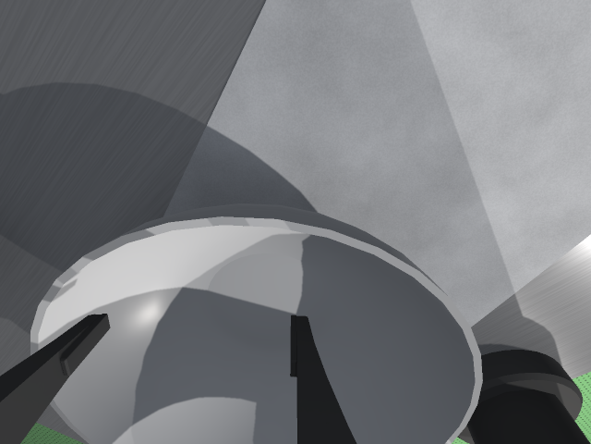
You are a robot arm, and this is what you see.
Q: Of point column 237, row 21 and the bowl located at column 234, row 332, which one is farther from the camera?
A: the bowl located at column 234, row 332
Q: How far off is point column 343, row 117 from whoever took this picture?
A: 14.9 centimetres
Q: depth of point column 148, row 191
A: 17.2 centimetres
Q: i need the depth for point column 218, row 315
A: 20.9 centimetres
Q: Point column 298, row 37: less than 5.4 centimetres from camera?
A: no
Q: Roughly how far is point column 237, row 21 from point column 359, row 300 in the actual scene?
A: 15.5 centimetres
